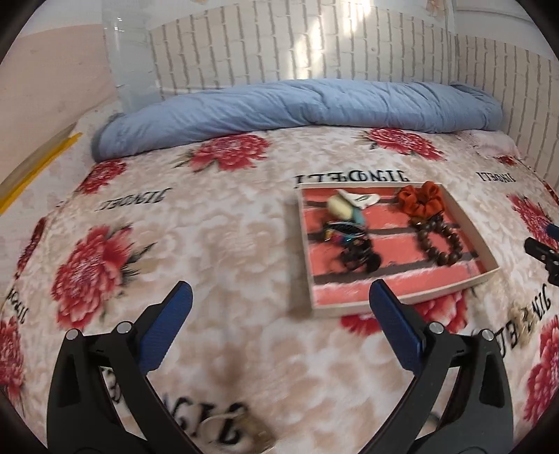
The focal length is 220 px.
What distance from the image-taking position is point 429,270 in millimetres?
264

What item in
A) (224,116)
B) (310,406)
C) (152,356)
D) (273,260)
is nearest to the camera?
(152,356)

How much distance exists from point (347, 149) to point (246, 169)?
28.7 centimetres

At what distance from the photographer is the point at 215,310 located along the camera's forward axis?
0.825 ft

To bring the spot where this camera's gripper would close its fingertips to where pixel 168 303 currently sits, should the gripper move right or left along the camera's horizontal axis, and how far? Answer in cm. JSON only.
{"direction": "left", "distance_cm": 5.0}

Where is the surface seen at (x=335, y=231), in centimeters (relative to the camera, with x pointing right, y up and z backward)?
(8.2, -1.4, -30.6)

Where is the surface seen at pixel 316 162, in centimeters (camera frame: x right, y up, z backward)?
(9.0, 14.5, -51.1)

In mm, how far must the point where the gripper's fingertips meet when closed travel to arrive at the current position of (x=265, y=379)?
147

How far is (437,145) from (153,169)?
0.994 meters

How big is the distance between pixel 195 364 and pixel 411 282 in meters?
0.301

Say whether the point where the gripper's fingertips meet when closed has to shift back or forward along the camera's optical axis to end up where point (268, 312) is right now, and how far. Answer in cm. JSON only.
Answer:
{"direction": "forward", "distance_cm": 11.8}

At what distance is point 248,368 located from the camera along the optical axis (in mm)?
196

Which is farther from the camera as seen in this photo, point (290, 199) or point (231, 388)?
point (290, 199)

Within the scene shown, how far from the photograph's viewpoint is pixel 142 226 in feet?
1.261

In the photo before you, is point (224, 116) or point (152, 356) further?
point (224, 116)

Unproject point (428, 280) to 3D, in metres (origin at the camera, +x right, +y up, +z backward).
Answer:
(0.217, -0.086, -0.252)

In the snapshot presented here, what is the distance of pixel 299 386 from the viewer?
0.589ft

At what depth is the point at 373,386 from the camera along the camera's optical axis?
0.167 m

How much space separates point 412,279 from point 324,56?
3.632ft

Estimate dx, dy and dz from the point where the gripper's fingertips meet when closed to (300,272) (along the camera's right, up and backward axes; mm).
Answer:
(29, -34, -160)

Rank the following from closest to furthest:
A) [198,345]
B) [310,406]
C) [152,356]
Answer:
[152,356] < [310,406] < [198,345]

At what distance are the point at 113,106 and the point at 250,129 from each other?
83.4cm

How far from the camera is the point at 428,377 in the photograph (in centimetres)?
4.0

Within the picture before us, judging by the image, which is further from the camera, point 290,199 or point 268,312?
point 290,199

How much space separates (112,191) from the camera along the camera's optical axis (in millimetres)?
532

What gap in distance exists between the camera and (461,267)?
257 millimetres

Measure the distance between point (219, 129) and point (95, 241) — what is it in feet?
1.757
